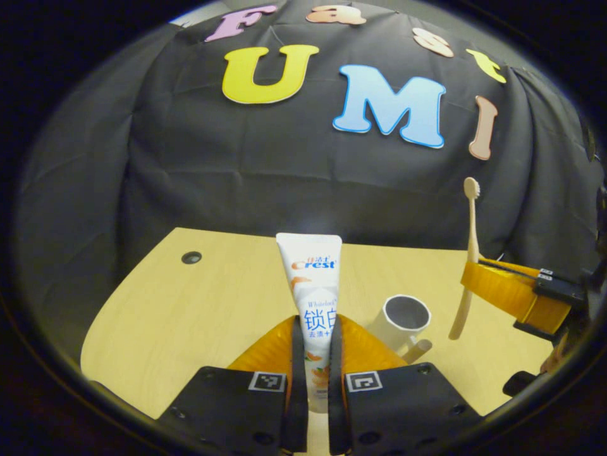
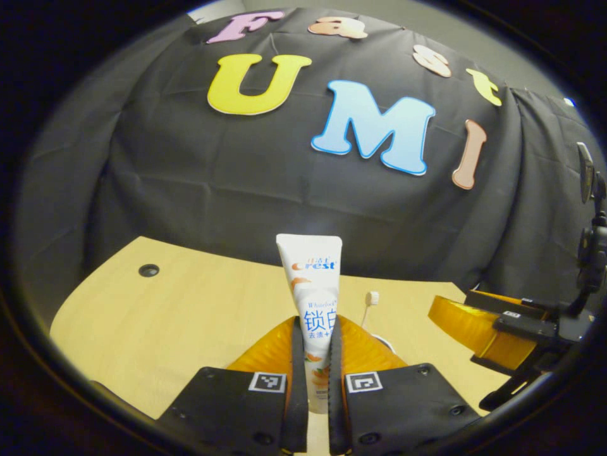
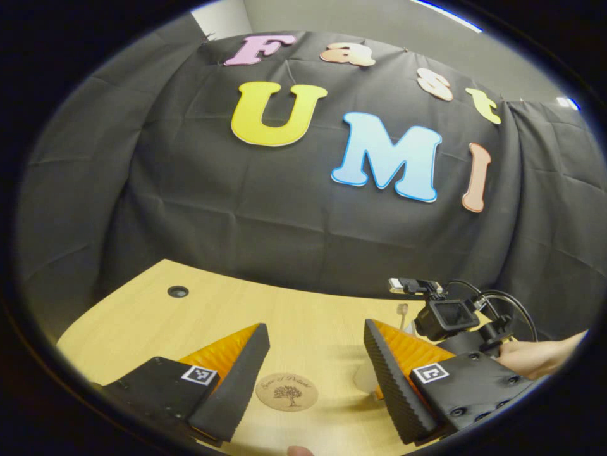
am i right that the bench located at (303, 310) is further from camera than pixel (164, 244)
Nope.
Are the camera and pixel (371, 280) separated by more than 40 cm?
Yep.
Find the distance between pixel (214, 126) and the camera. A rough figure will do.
Roughly 67 cm.
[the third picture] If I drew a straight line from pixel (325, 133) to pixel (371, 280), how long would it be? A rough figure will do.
They're about 67 cm apart.
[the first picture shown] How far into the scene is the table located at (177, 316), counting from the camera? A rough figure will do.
Somewhere near 33 cm.
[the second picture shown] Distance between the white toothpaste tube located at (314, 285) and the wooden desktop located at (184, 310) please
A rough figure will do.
Around 39 cm.
